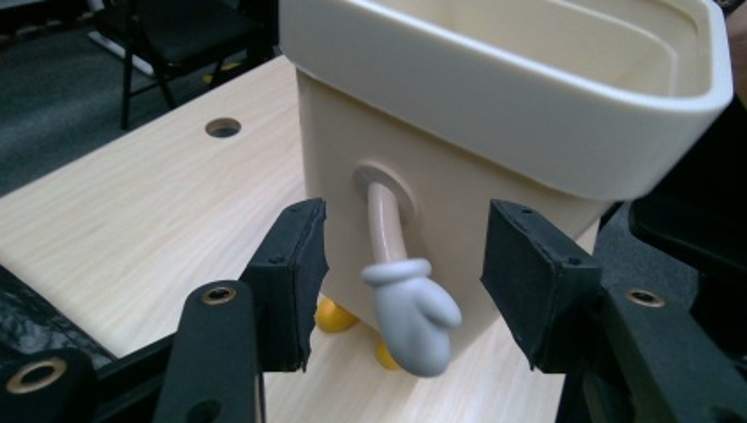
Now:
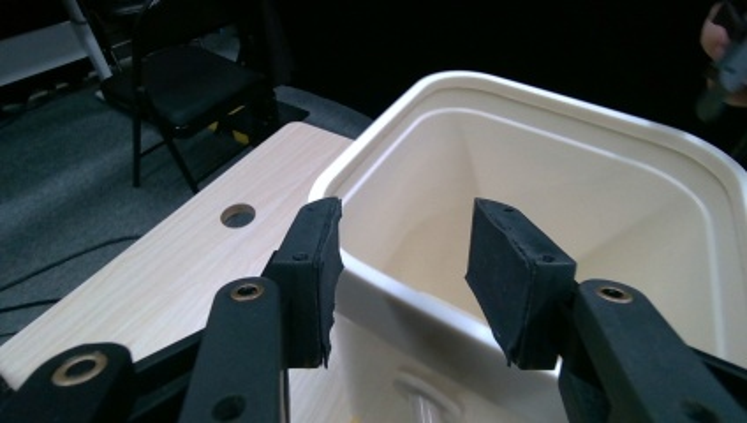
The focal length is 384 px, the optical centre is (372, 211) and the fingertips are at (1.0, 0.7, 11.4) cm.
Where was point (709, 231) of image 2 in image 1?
[673, 69]
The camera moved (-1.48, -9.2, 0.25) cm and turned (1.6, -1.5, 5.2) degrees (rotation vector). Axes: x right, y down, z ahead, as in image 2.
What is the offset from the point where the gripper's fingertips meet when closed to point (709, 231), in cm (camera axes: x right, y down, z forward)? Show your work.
Match in image 1: (673, 69)
Lens distortion: small
Without the rotation = (673, 69) rotated by (-1.6, 1.5, -5.2) degrees = (672, 51)
Shift in y = 51 - 231 = -180 px
Pixels from centre = 51 - 211 = -160 px
Depth = (focal length × move down - pixels from centre × move ahead) / shift = (384 × (-9.2) - (-160) × 0.25) / (-180) = (-3532.8 - (-40)) / (-180) = -3492.8 / (-180) = 19.4 cm
Right of the camera ≈ 17.2 cm
Down from the camera ≈ 1.0 cm
From the fingertips = (right, down, depth) - fingertips = (17.2, 1.0, 19.4) - (1.0, 0.7, 11.4) = (16.2, 0.3, 8.0) cm
Between the fingers? no
